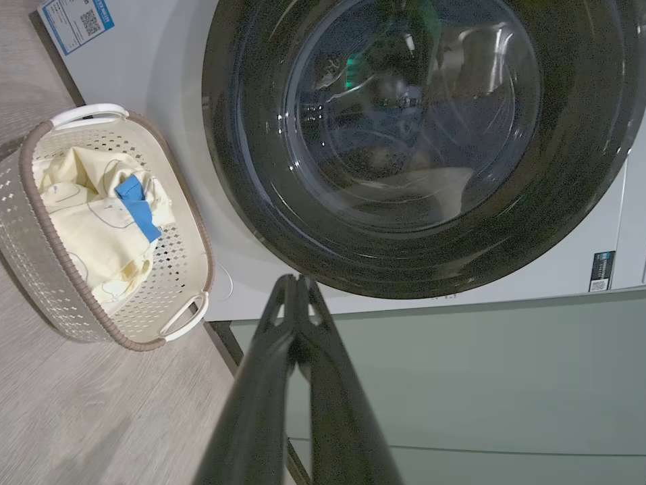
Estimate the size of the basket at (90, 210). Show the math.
Physical span ~ 28.8 cm
Opposite edges: (44, 121), (161, 345)
Span in the image = sqrt((161 - 44)**2 + (345 - 121)**2) = 253 px
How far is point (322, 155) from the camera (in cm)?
47.0
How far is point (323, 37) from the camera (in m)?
0.40
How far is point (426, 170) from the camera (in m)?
0.43
